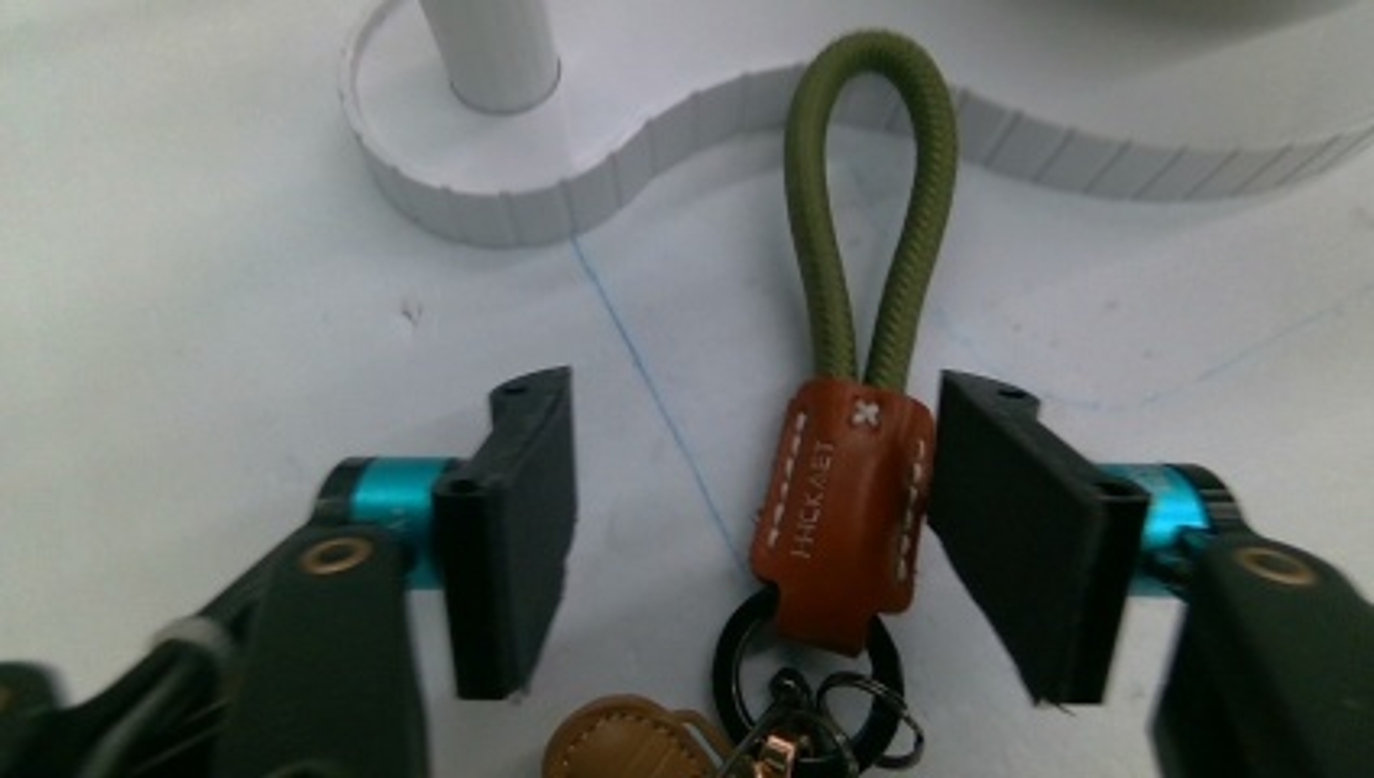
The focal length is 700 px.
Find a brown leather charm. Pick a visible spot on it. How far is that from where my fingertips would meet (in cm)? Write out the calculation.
Where the fingertips would meet: pixel (751, 428), depth ~ 11.2 cm
Brown leather charm: pixel (837, 533), depth ~ 10.1 cm
Forward = object depth - fingertip depth = 10.1 - 11.2 = -1.1 cm
Right of the fingertips ~ 1.1 cm
Down from the fingertips ~ 1.4 cm
Straight-line distance = sqrt(forward**2 + right**2 + down**2) = sqrt((-1.1)**2 + 1.1**2 + 1.4**2) = 2.1 cm
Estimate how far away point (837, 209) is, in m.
0.134
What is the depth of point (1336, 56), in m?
0.136
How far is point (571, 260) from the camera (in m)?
0.129
